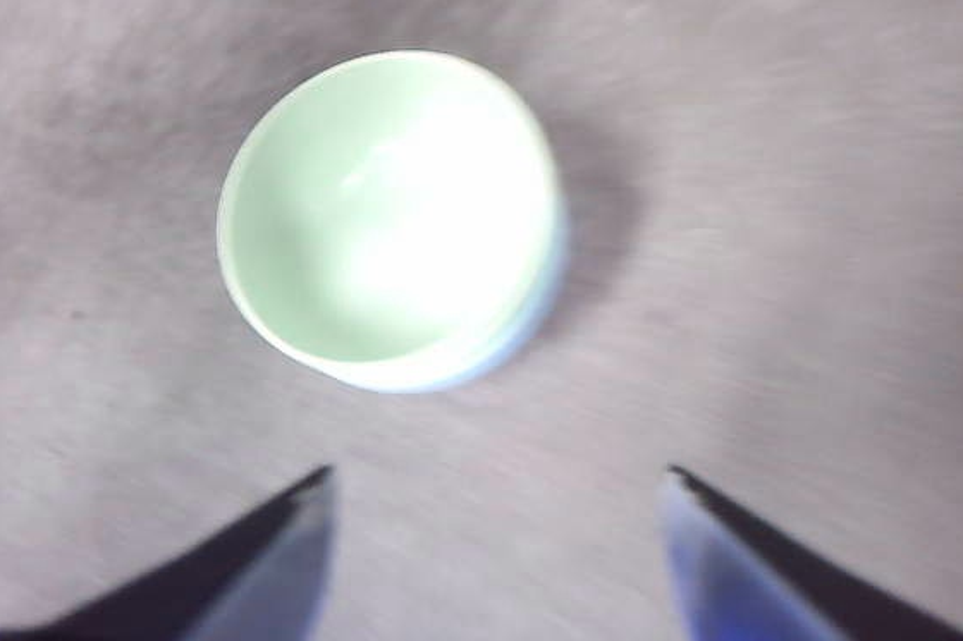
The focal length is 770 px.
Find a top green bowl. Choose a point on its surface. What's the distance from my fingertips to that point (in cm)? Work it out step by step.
Where the fingertips would meet: at (508, 521), depth ≈ 12.3 cm
Top green bowl: at (389, 213), depth ≈ 38.6 cm
Ahead = object depth - fingertip depth = 38.6 - 12.3 = 26.3 cm
Right of the fingertips ≈ -5.7 cm
Down from the fingertips ≈ -9.1 cm
Straight-line distance = √(ahead² + right² + down²) = √(26.3² + (-5.7)² + (-9.1)²) = 28.4 cm
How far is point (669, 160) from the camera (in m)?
0.38
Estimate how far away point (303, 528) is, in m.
0.11
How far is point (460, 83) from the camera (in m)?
0.34
